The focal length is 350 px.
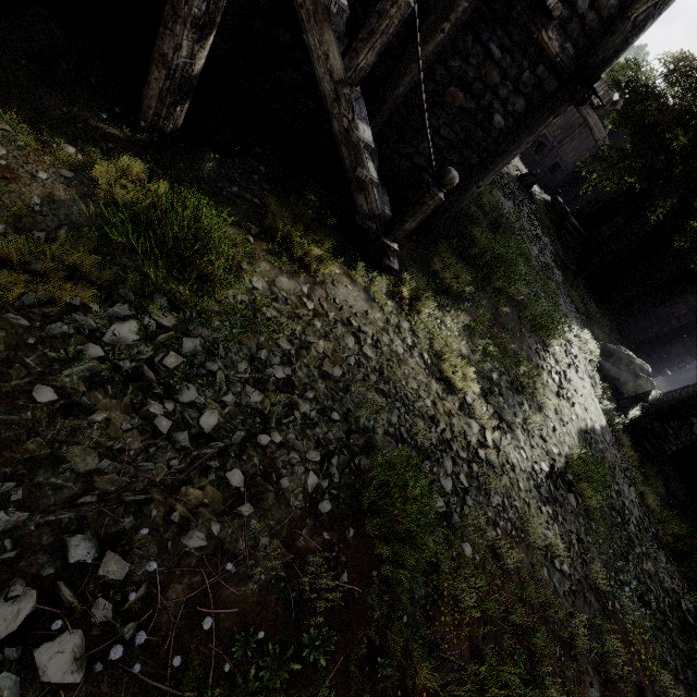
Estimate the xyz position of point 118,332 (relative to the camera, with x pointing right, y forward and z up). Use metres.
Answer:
(-1.87, 2.83, 0.13)

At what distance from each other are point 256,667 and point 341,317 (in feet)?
11.9

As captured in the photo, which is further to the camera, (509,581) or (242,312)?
(509,581)

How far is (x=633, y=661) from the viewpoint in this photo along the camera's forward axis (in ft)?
17.2

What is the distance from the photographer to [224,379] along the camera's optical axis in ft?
10.7

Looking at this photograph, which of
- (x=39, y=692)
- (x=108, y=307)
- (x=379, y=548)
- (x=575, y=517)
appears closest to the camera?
(x=39, y=692)

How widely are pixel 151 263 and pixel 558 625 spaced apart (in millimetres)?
6462

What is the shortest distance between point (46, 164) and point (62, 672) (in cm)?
385

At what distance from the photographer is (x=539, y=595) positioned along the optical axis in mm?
4387

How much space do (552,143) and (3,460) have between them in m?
39.7

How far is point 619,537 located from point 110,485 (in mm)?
8903

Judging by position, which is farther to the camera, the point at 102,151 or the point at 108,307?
the point at 102,151

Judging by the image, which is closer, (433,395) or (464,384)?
(433,395)

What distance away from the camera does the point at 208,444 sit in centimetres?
287

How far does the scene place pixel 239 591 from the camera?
2520 mm

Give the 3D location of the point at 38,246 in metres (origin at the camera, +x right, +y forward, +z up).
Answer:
(-2.39, 2.68, 0.78)

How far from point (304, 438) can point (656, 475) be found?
12461mm

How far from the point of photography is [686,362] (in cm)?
1898

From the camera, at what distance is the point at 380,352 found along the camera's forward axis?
501 cm

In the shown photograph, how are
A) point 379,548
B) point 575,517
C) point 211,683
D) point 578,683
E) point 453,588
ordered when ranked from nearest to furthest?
1. point 211,683
2. point 379,548
3. point 453,588
4. point 578,683
5. point 575,517

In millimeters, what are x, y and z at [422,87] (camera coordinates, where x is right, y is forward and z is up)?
(863, 4090, 3061)

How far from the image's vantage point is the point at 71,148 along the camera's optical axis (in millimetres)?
3414

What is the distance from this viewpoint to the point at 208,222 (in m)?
3.35
